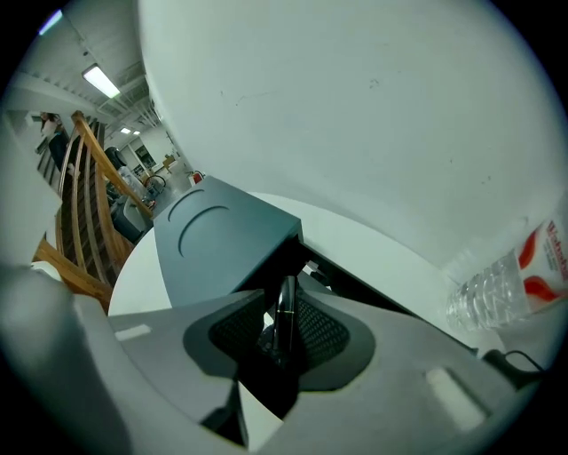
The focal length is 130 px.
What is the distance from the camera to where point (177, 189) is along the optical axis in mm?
2467

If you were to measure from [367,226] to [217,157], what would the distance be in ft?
2.05

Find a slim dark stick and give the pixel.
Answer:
[285, 299]

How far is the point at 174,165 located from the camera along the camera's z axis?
3.74 meters

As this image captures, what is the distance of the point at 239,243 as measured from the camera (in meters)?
0.13

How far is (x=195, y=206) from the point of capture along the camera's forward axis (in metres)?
0.20

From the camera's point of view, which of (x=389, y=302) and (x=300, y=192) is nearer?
(x=389, y=302)

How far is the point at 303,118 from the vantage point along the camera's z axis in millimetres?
150

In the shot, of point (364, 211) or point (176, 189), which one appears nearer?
point (364, 211)

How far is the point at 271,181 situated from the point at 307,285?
260 mm

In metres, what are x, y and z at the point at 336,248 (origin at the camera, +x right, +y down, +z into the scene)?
(0.080, 0.032, 0.183)

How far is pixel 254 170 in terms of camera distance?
359mm

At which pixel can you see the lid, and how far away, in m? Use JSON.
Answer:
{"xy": [222, 235], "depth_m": 0.147}

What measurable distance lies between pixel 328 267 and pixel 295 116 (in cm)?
19.9

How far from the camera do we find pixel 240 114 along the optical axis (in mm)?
235

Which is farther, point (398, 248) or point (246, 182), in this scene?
point (246, 182)

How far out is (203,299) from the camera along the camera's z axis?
103 millimetres

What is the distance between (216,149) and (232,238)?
518 millimetres

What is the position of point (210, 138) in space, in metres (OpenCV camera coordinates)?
(-0.288, -0.360, 0.455)
